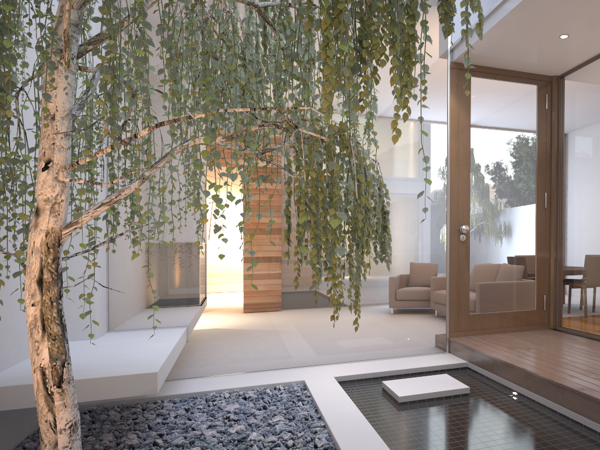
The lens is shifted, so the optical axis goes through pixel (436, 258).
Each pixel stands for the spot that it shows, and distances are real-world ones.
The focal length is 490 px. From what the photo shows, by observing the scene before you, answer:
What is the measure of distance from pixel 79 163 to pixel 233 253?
2.44m

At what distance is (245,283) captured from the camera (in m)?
3.77

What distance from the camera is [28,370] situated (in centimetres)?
235

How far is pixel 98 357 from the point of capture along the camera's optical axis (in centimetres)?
262

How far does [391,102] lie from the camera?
4.18 meters

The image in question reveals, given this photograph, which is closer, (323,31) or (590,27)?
(323,31)

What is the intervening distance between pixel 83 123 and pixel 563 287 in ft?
13.8

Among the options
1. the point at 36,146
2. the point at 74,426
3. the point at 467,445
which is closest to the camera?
the point at 74,426

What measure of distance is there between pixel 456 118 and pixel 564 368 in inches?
94.5

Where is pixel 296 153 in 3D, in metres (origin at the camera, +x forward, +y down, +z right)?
(2.11, -0.45, -0.62)

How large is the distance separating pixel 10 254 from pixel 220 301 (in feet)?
6.50

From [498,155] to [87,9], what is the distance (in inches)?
145

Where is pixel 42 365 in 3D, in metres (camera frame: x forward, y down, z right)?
(1.39, 0.30, -1.11)

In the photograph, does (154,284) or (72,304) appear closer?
(72,304)

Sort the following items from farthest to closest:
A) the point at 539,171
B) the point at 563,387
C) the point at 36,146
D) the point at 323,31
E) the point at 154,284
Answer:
1. the point at 539,171
2. the point at 154,284
3. the point at 563,387
4. the point at 36,146
5. the point at 323,31

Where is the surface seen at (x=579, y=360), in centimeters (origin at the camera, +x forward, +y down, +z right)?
(347, 72, 101)

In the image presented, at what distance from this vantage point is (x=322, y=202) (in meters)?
1.56

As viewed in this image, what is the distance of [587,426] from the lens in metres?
2.69

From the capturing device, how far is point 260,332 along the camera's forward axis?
150 inches

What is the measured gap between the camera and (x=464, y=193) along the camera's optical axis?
445cm

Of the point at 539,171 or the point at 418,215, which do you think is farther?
the point at 539,171

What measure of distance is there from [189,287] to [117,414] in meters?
1.00

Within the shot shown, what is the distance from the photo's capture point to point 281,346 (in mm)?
3881
